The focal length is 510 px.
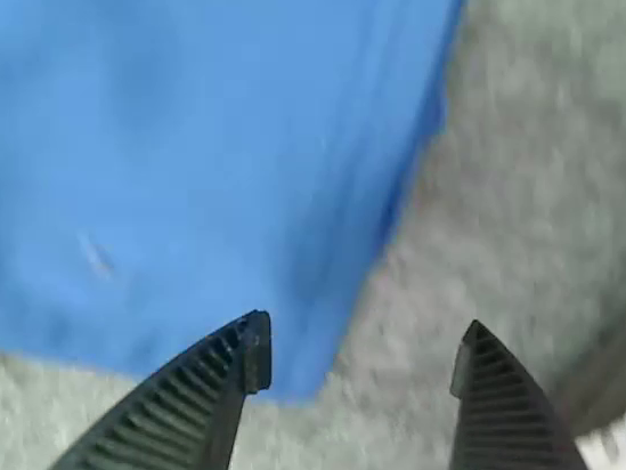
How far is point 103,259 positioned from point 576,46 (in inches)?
6.39

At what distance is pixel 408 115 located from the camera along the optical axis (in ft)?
0.526

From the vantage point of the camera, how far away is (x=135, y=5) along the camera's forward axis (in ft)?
0.497

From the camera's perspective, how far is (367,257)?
0.559ft

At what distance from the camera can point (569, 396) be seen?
0.174m

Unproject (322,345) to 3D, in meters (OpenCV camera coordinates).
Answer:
(0.003, 0.038, 0.178)

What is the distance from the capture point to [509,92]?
0.159 m

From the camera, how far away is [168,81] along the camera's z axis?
0.157m

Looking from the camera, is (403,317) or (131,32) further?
(403,317)

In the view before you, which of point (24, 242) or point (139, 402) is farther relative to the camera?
point (24, 242)

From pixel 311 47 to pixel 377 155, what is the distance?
0.125ft

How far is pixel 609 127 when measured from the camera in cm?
16.2

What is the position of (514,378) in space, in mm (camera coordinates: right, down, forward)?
(41, 29, 104)

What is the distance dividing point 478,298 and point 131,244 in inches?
4.63

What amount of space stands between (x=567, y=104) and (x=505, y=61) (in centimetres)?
2.4

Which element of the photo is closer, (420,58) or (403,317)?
(420,58)

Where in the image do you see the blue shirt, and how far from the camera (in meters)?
(159, 142), 0.161 meters

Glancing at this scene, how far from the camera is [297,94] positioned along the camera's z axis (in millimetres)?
158
